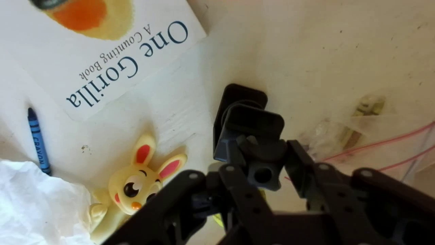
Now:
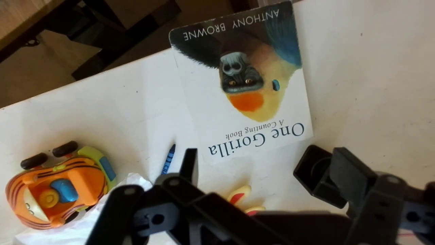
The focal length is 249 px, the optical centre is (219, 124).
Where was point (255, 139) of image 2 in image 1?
[122, 68]
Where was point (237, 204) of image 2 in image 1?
[149, 161]
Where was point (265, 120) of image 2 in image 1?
[124, 35]
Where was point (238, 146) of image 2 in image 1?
[104, 85]
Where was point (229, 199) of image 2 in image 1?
[133, 159]
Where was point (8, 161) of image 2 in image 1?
out of view
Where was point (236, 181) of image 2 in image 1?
[137, 131]
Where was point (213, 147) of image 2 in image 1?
[72, 96]
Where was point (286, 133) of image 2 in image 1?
[163, 44]
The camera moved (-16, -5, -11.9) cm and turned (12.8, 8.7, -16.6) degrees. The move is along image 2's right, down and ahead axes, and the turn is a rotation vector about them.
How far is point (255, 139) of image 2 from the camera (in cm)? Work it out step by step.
Same point in image 1: (122, 68)
Lens distortion: small
With the camera's turn undone = (122, 68) rotated by (-12.8, -8.7, 16.6) degrees = (94, 91)
Shift in x = 94 - 255 = -161 px
Pixels from centre = 94 - 219 = -125 px
Depth = (focal length · move right - pixels from centre · move ahead) / shift = (249 · (-16) - (-125) · (-11.9)) / (-161) = (-3984 - 1487.5) / (-161) = -5471.5 / (-161) = 34.0 cm
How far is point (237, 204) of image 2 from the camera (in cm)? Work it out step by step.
Same point in image 1: (149, 161)
Lens distortion: small
With the camera's turn undone = (149, 161) rotated by (-12.8, -8.7, 16.6) degrees = (84, 194)
Shift in x = 84 - 237 = -153 px
Pixels from centre = 84 - 219 = -135 px
Depth = (focal length · move right - pixels from centre · move ahead) / shift = (249 · (-16) - (-135) · (-11.9)) / (-153) = (-3984 - 1606.5) / (-153) = -5590.5 / (-153) = 36.5 cm
